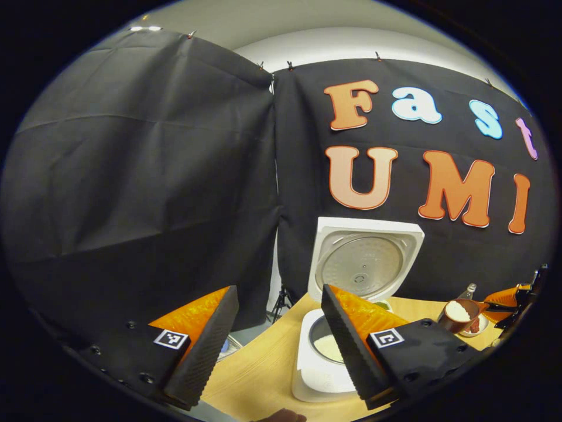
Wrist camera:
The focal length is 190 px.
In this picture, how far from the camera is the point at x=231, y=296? Somewhere near 12.8 cm.
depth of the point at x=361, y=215 About 77.8 cm from the camera.
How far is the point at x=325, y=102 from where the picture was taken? I'd say 81.0 cm.
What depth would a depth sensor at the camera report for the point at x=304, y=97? Approximately 88.4 cm.
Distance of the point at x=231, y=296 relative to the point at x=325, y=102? Straight line: 103.1 cm.
